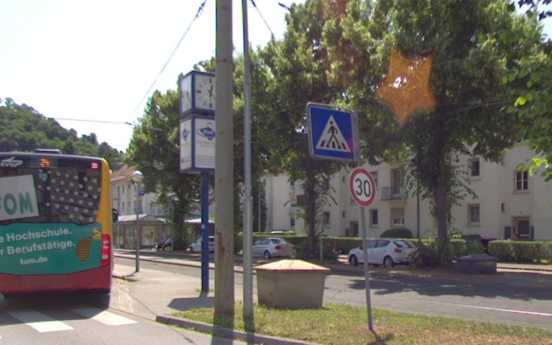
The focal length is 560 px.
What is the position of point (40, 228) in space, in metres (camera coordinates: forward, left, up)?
(12.11, 4.68, -1.13)

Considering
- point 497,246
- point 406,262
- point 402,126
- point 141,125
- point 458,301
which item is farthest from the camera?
point 141,125

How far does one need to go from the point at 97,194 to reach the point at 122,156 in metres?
40.1

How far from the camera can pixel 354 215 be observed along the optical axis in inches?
1851

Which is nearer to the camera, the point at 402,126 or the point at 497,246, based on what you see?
the point at 402,126

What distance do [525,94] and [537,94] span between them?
651 millimetres

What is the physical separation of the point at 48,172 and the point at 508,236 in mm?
28641

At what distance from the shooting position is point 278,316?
9.43 metres

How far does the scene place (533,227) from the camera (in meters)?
31.9

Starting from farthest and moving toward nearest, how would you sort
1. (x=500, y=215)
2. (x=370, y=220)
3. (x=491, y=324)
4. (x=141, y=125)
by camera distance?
(x=141, y=125)
(x=370, y=220)
(x=500, y=215)
(x=491, y=324)

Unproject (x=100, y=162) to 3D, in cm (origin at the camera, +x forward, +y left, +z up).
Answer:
(1255, 362, 18)

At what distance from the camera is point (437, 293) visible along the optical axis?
49.8ft

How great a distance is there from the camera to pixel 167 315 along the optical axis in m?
10.1

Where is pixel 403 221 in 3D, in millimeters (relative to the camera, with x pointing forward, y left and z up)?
(40800, -9535, -3476)

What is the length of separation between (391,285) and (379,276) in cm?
351

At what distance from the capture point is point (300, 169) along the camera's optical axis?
31.2 metres

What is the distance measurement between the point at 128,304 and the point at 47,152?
3.59 metres

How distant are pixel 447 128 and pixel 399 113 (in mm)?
2301

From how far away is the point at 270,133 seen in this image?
1273 inches

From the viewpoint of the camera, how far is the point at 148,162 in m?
46.7

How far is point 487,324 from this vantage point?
891 centimetres

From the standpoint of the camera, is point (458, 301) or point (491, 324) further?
point (458, 301)

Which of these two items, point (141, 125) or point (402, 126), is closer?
point (402, 126)
